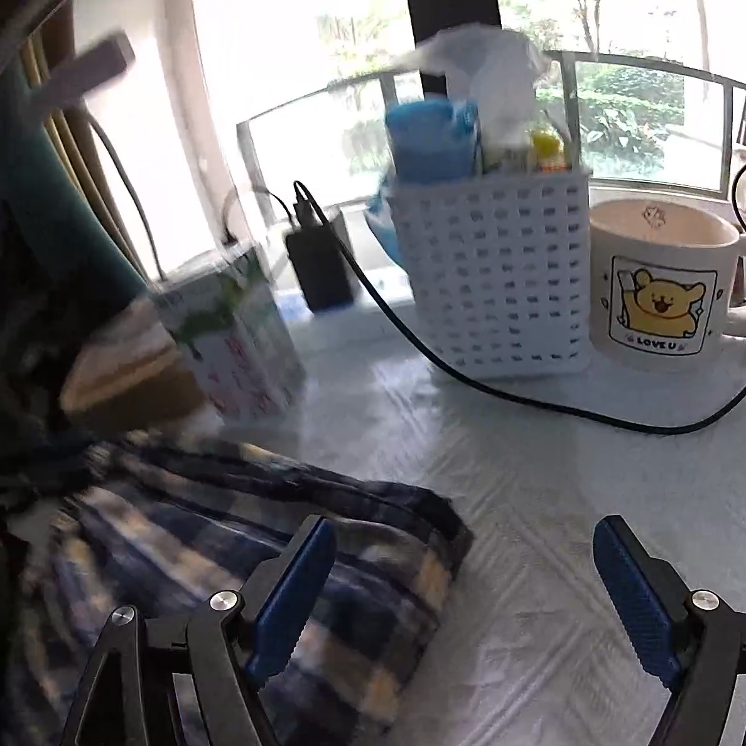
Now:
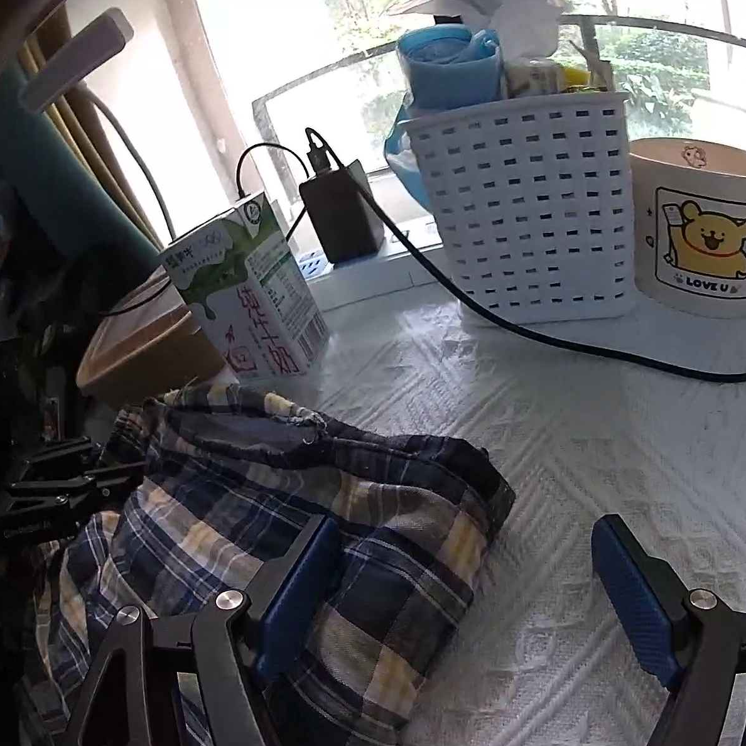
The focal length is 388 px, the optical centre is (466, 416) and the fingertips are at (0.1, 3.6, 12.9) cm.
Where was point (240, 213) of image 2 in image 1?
[232, 268]
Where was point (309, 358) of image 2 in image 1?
[288, 401]
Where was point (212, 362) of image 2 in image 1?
[195, 399]
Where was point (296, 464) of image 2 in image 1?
[280, 497]
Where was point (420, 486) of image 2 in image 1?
[394, 526]
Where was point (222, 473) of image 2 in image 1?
[204, 509]
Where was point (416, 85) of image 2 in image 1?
[398, 159]
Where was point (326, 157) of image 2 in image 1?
[311, 211]
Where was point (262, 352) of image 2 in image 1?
[245, 394]
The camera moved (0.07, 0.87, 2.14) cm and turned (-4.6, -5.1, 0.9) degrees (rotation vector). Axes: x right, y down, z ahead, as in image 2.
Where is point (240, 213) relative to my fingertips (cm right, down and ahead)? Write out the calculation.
Match in image 1: (232, 268)
Lens distortion: too large to triangulate
Depth by eye ≈ 14.5 cm
Right of the camera ≈ -10.9 cm
Down from the camera ≈ -9.8 cm
From the fingertips = (right, down, depth) - fingertips = (-10.9, -9.8, 14.5) - (0.1, 3.6, 12.9) = (-11.0, -13.4, 1.6) cm
Between the fingers? no
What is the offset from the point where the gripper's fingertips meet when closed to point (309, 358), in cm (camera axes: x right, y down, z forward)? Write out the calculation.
Match in image 1: (288, 401)
Lens distortion: too large to triangulate
Depth by eye ≈ 21.3 cm
Right of the camera ≈ -9.2 cm
Down from the camera ≈ -3.4 cm
From the fingertips = (right, down, depth) - fingertips = (-9.2, -3.4, 21.3) - (0.1, 3.6, 12.9) = (-9.3, -7.0, 8.4) cm
Between the fingers? no
